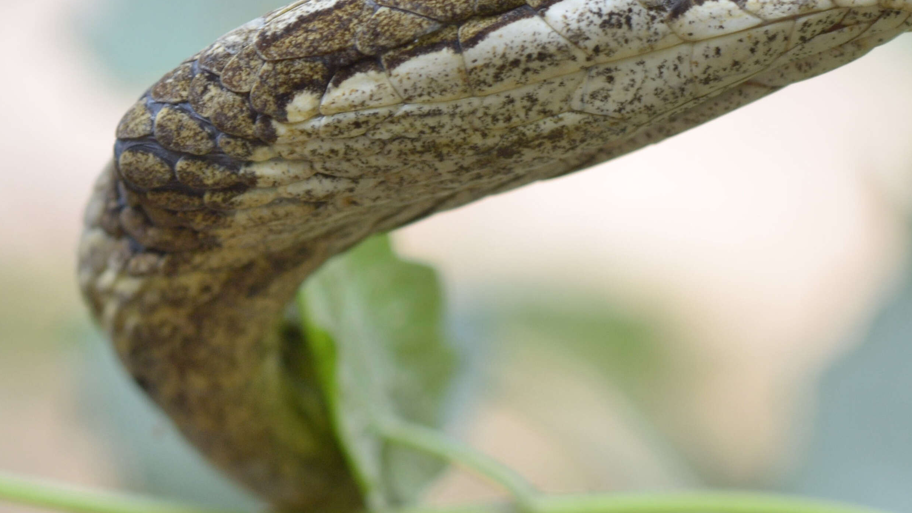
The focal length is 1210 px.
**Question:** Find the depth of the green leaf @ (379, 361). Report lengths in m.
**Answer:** 0.084 m.

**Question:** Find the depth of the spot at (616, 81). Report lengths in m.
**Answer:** 0.052 m.

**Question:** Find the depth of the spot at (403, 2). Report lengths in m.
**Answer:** 0.053 m.

